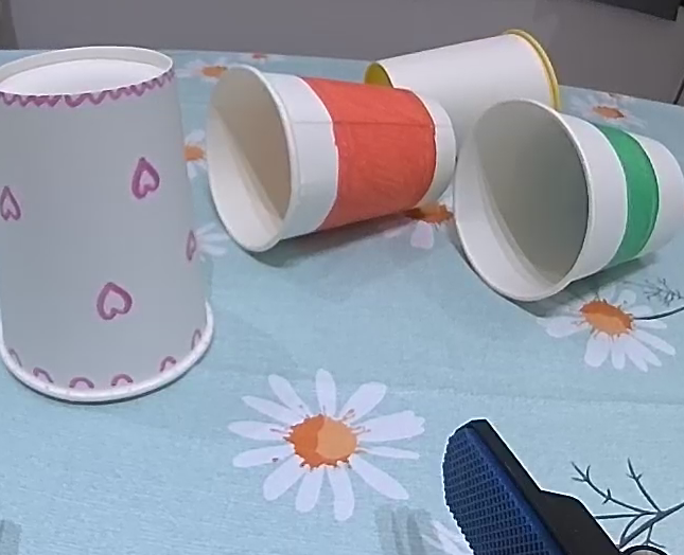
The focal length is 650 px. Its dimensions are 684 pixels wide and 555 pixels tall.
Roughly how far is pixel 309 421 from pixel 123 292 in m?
0.07

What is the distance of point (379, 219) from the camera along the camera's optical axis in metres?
0.29

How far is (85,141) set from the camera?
0.15 m

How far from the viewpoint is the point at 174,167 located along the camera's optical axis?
175mm

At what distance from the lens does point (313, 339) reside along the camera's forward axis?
8.71 inches

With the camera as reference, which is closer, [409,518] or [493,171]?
[409,518]

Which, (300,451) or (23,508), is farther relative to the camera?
(300,451)

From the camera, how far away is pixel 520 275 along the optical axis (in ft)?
0.86

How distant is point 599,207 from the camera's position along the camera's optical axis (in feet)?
0.70

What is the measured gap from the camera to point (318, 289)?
0.24 m

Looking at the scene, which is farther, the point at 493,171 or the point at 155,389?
the point at 493,171

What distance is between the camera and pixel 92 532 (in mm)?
146

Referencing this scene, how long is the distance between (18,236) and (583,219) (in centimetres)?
24.5

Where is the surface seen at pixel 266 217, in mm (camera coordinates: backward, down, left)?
(-262, -24, 30)

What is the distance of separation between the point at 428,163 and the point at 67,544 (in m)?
0.20

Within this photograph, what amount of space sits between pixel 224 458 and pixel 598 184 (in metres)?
0.15

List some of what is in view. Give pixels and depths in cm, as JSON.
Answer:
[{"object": "heart cup", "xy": [101, 226], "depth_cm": 16.1}, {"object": "worktop", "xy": [388, 346], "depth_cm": 22.2}, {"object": "green-banded cup", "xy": [568, 200], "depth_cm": 29.4}, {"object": "orange-banded cup", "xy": [331, 168], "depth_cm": 23.7}, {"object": "yellow-rimmed cup", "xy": [474, 68], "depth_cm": 31.7}]

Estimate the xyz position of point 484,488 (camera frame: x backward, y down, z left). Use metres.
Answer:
(-0.103, 0.034, -0.025)
